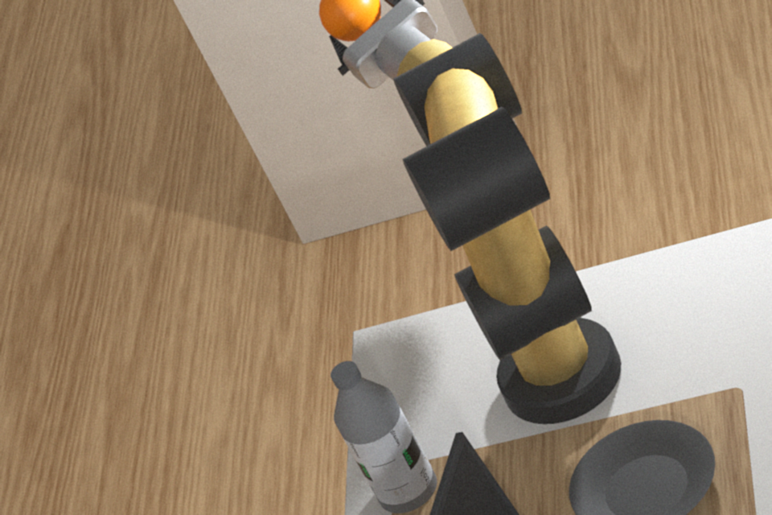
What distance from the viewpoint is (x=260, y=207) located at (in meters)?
4.101

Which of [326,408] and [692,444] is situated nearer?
[692,444]

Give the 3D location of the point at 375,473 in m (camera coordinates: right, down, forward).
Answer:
(-0.012, 0.231, 2.477)

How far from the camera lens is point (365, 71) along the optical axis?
2743mm

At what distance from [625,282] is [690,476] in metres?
0.333

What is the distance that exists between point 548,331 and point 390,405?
0.189m

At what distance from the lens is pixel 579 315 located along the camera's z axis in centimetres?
247.8

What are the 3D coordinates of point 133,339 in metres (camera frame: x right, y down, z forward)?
(-0.433, 0.140, 3.958)

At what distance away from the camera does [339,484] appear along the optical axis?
3.504m

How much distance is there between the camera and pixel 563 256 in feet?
8.010

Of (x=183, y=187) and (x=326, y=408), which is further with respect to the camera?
(x=183, y=187)

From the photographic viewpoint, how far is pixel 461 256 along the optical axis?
149.41 inches

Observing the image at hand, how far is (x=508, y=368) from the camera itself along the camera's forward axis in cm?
256.8

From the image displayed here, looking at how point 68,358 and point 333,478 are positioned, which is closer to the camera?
point 333,478

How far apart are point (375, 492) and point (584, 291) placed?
0.317 metres

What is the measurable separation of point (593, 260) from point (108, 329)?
0.883m

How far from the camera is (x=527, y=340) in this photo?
2465mm
